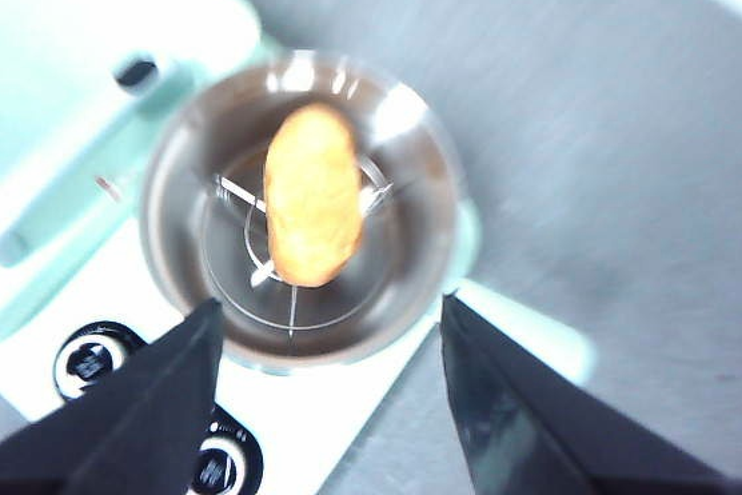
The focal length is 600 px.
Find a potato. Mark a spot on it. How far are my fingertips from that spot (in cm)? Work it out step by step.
Where the fingertips would meet: at (334, 317), depth ≈ 12.3 cm
Potato: at (311, 178), depth ≈ 29.3 cm
Ahead = object depth - fingertip depth = 29.3 - 12.3 = 17.0 cm
Right of the fingertips ≈ -1.0 cm
Down from the fingertips ≈ -2.7 cm
Distance = √(ahead² + right² + down²) = √(17.0² + (-1.0)² + (-2.7)²) = 17.2 cm
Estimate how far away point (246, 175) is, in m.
0.334
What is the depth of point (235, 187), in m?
0.332
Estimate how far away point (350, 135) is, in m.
0.310
